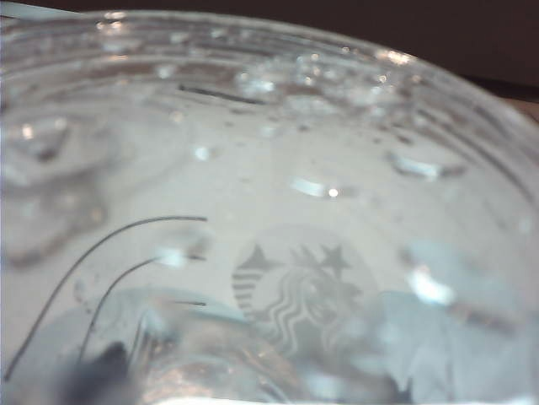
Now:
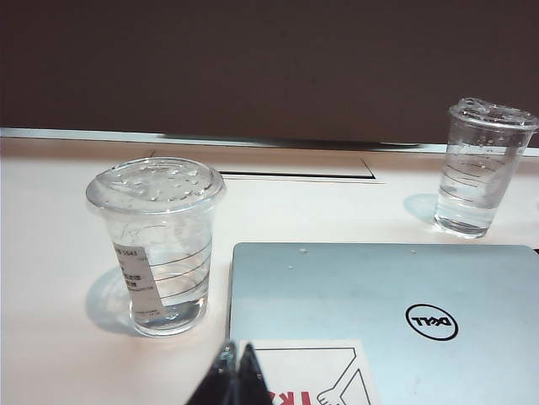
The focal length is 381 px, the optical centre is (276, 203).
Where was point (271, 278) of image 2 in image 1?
out of view
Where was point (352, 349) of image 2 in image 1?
out of view
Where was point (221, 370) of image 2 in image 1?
on the gripper
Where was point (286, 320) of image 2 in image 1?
out of view
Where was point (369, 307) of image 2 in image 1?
out of view
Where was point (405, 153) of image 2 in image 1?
out of view
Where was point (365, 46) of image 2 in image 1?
out of view
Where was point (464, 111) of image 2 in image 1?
out of view
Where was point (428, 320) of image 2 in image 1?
out of view
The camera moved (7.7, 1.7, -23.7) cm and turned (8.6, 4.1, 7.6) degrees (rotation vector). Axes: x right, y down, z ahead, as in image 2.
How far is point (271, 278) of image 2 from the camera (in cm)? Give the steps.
Same point in image 1: out of view, so can't triangulate
Depth by eye ~ 35.2 cm
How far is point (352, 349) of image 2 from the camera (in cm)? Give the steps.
Same point in image 1: out of view, so can't triangulate
Depth by eye ~ 28.3 cm
